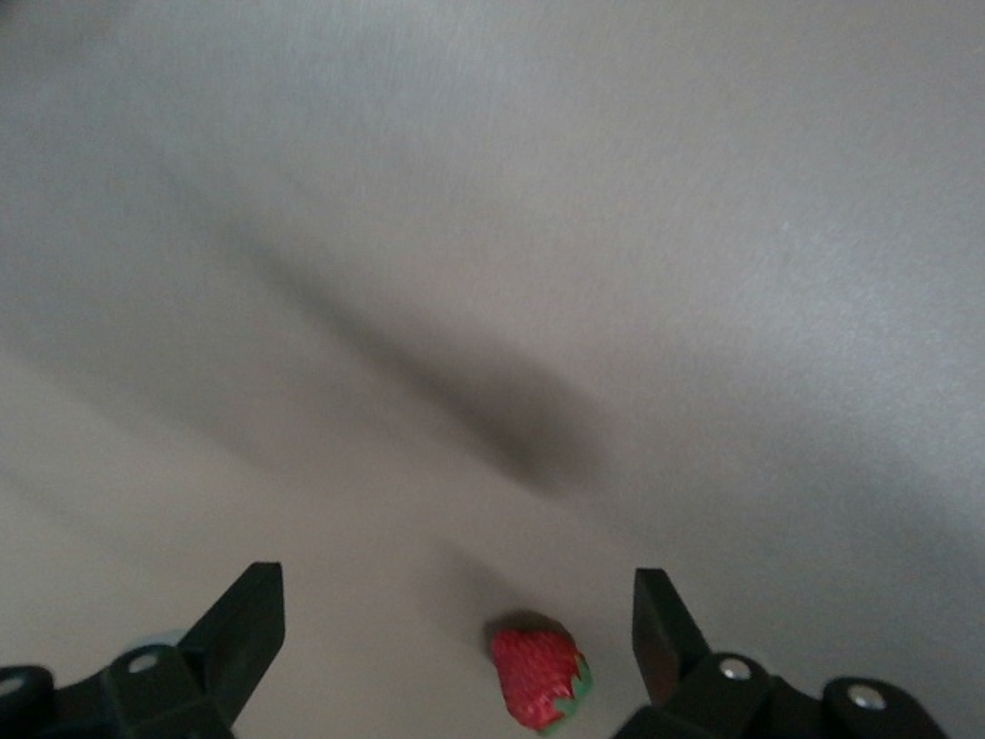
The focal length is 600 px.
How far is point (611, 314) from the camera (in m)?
0.187
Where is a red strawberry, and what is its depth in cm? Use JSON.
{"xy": [545, 678], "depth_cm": 20.2}
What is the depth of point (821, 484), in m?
0.193
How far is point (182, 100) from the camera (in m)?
0.186
